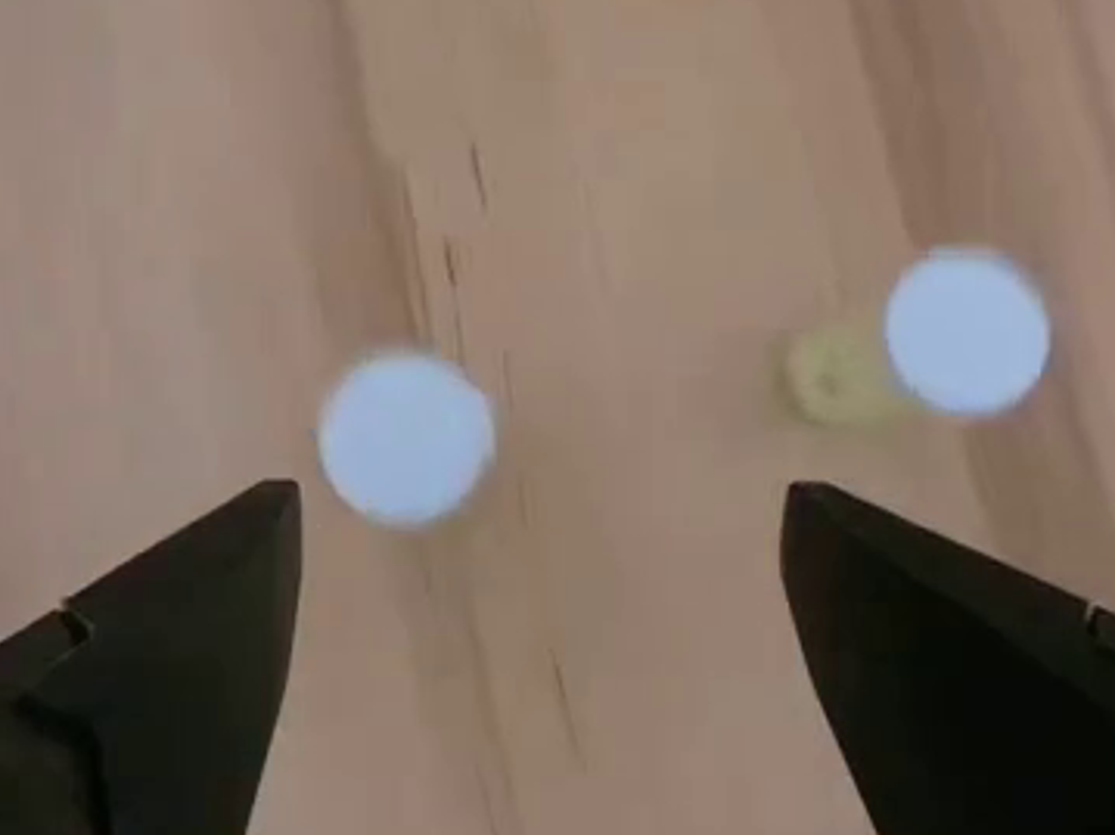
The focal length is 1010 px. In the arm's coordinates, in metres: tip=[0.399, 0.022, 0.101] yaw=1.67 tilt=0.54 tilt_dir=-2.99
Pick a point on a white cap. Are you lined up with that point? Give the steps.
White cap: at (967, 308)
Spot straight below the gripper: (532, 522)
Offset right in the picture ≈ 0.066 m
Offset up in the picture ≈ 0.033 m
Picture right, in the arm's axes = (cos(yaw), sin(yaw)) = (cos(1.67), sin(1.67)) = (-0.099, 0.995)
Picture up, in the arm's axes = (-sin(yaw), cos(yaw)) = (-0.995, -0.099)
Move = offset right × picture right + offset up × picture up = 0.066 × (-0.099, 0.995) + 0.033 × (-0.995, -0.099) = (-0.039, 0.062) m
New position = tip + move = (0.399, 0.022) + (-0.039, 0.062) = (0.360, 0.084) m
Length of the move = √((-0.039)² + 0.062²) = 0.073 m
Lined up (within 0.02 m)? 0.073 ≥ 0.02, so no
